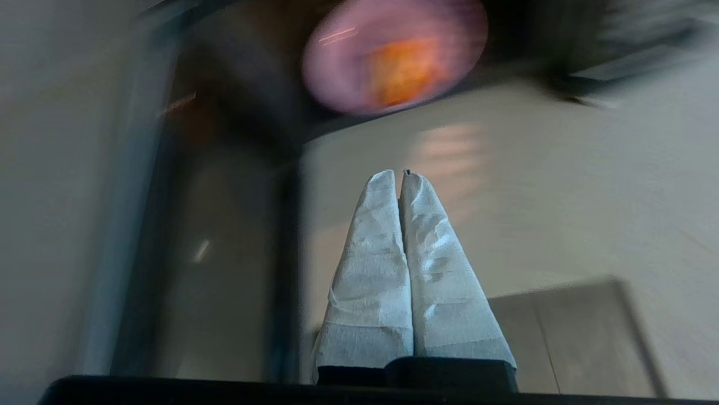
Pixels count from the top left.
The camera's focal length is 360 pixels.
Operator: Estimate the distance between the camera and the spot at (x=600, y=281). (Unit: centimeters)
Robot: 38.4
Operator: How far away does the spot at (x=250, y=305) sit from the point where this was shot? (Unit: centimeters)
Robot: 49.8
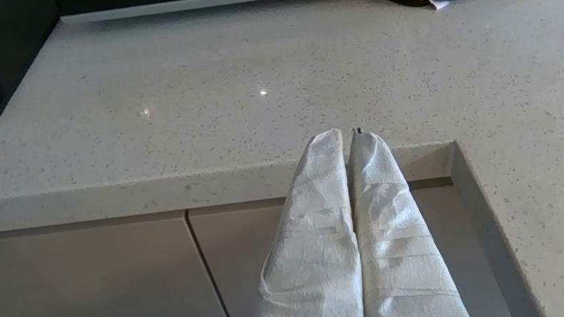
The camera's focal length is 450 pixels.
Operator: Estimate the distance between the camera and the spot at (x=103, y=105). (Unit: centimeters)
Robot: 41.9
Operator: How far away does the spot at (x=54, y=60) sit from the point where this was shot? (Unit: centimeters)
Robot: 48.9
